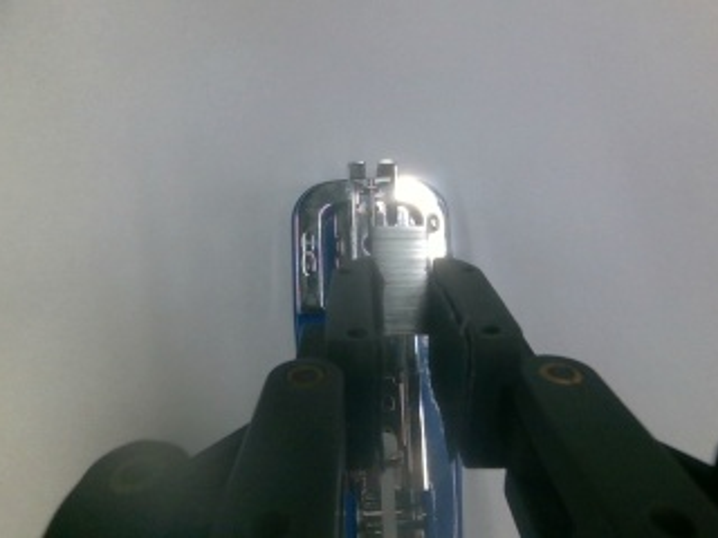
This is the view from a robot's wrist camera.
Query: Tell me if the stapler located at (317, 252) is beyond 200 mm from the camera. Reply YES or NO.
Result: NO.
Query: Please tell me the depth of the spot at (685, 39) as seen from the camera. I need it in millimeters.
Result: Roughly 197 mm.
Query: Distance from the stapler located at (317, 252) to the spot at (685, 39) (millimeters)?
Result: Roughly 174 mm.
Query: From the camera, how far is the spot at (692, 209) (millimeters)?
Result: Roughly 183 mm.
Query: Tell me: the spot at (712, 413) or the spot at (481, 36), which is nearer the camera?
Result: The spot at (712, 413).
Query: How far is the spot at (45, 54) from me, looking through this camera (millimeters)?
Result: Roughly 199 mm.
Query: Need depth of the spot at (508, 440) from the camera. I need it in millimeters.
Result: Roughly 76 mm.
